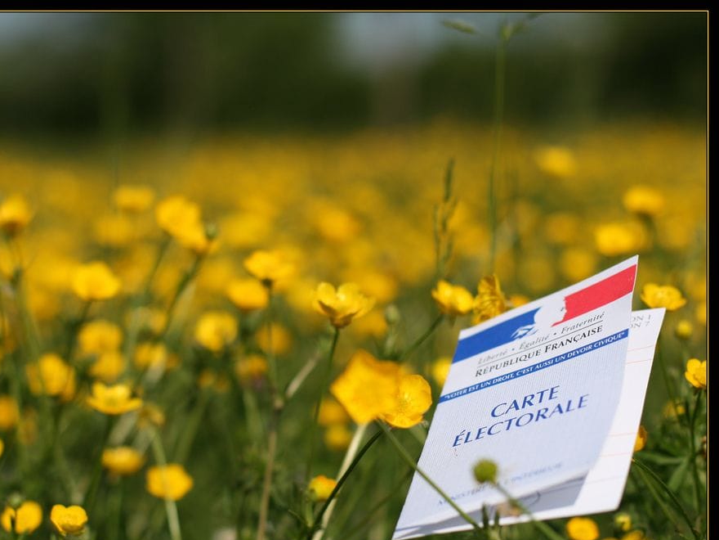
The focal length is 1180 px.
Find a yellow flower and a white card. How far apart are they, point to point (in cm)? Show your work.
Yellow flower: at (368, 388), depth ≈ 41.6 cm
White card: at (541, 408), depth ≈ 38.9 cm
Gap across the image ≈ 5.6 cm
Depth gap = 41.6 - 38.9 = 2.7 cm
Distance = √(gap across the image² + depth gap²) = √(5.6² + 2.7²) = 6.2 cm
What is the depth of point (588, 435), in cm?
36.4
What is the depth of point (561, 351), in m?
0.411
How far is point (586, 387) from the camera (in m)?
0.385
